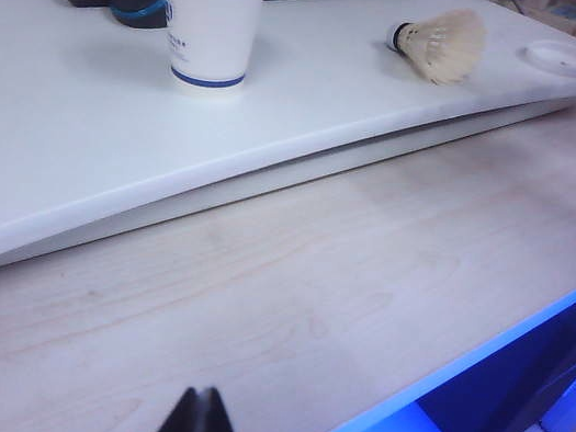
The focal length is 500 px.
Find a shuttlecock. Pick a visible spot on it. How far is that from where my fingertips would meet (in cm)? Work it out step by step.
Where the fingertips would meet: at (204, 401), depth: about 9.5 cm
Shuttlecock: at (444, 46), depth: about 43.8 cm
Forward = object depth - fingertip depth = 43.8 - 9.5 = 34.3 cm
Right of the fingertips: about 17.7 cm
Down from the fingertips: about -17.4 cm
Total distance = sqrt(forward^2 + right^2 + down^2) = sqrt(34.3^2 + 17.7^2 + (-17.4)^2) = 42.3 cm
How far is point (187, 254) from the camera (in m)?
0.311
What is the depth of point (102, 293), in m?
0.280
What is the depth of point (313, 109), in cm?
36.7
